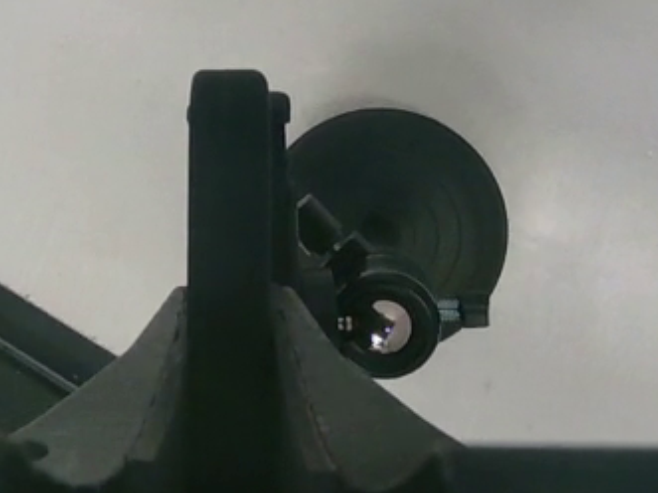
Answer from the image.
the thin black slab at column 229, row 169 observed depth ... 12.3cm
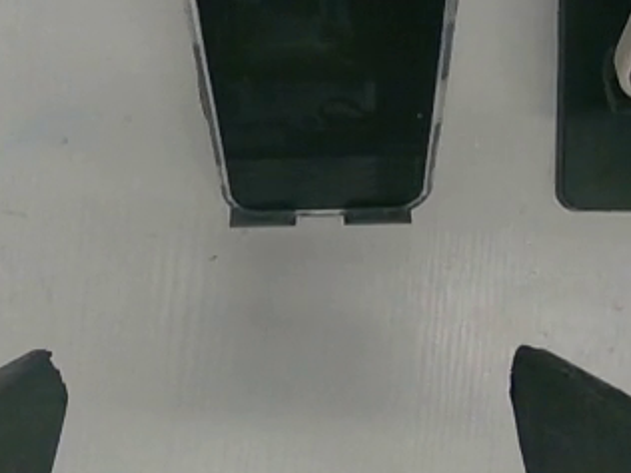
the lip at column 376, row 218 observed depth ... 29.0cm
